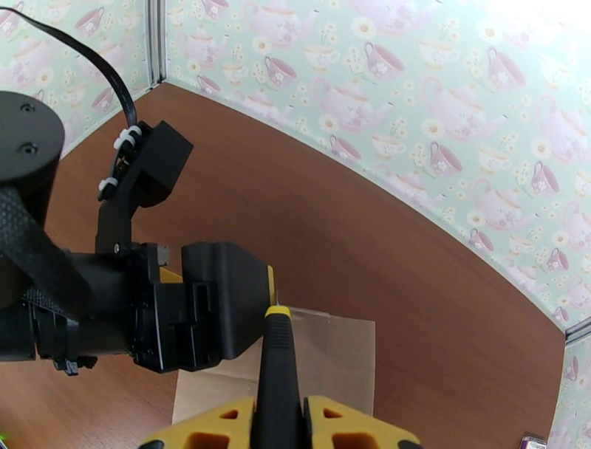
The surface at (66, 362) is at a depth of 11.2 cm.
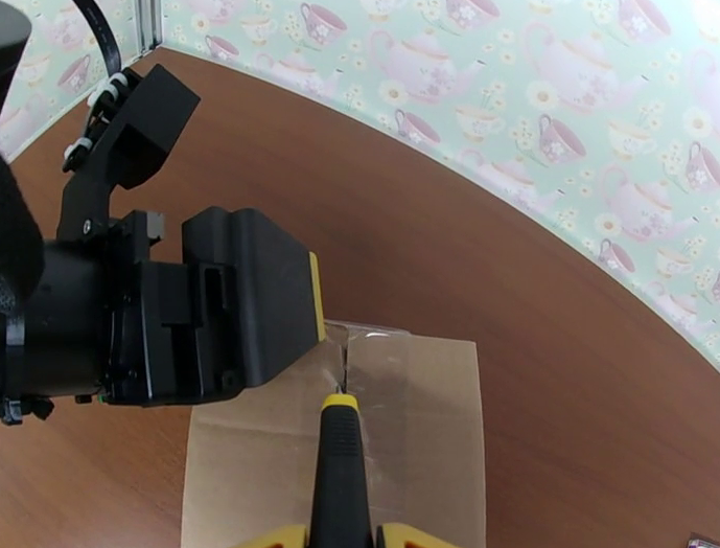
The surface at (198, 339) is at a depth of 12.5 cm.
